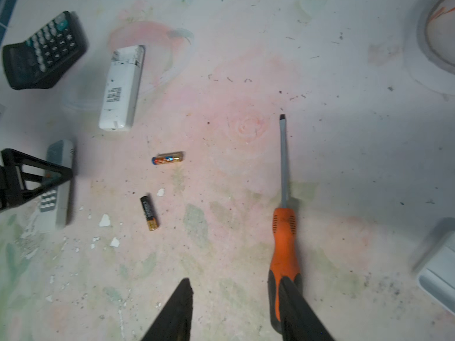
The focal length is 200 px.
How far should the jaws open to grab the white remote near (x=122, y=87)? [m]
~0.053 m
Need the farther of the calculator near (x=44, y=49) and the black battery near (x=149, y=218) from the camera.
The calculator
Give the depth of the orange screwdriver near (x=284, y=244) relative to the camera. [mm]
~185 mm
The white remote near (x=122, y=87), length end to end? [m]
~0.133 m
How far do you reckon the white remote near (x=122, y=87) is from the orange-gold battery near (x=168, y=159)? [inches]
~5.4 in
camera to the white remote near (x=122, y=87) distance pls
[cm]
~29.7 cm
